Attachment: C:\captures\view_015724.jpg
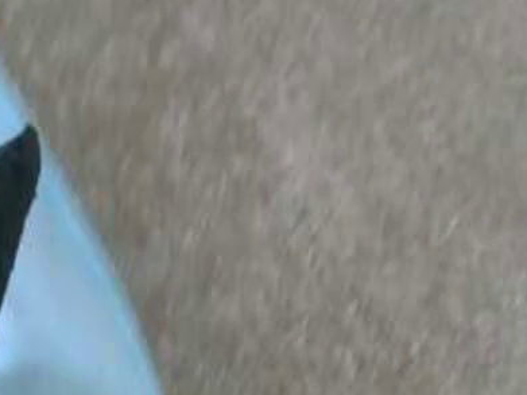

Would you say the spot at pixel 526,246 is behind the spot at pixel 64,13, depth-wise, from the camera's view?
Yes
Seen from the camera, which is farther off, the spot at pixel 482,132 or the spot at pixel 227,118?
The spot at pixel 482,132
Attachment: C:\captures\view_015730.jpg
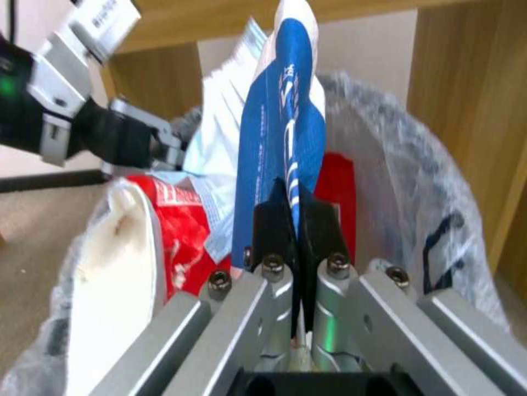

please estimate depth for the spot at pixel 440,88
55.5 centimeters
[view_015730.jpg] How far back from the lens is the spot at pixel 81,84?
14.7 centimeters
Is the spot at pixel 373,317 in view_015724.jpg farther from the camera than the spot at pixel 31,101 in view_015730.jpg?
Yes
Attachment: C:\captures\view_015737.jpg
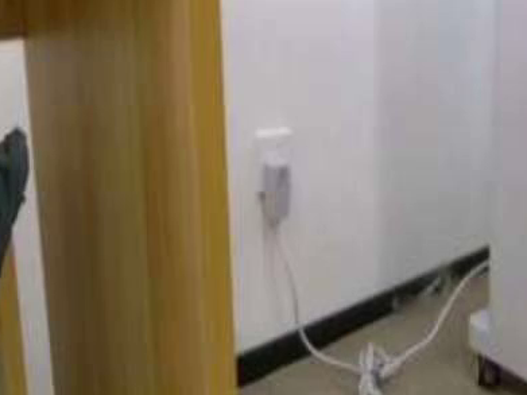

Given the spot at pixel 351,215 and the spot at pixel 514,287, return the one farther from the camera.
The spot at pixel 351,215
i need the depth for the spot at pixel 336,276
151.8 centimeters
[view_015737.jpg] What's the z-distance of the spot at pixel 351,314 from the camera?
155.0 centimeters
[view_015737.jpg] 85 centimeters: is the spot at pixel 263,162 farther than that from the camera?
Yes
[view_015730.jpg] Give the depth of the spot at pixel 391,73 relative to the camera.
76.0 centimeters
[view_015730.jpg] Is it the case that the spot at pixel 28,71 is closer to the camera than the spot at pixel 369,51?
Yes
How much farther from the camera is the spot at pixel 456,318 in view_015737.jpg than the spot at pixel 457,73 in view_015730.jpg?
107.1 centimeters
